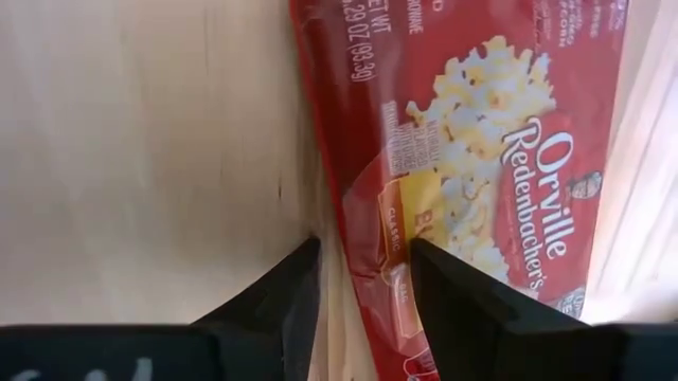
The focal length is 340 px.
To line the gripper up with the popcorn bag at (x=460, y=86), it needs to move 2 cm right.
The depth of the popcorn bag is 9 cm.
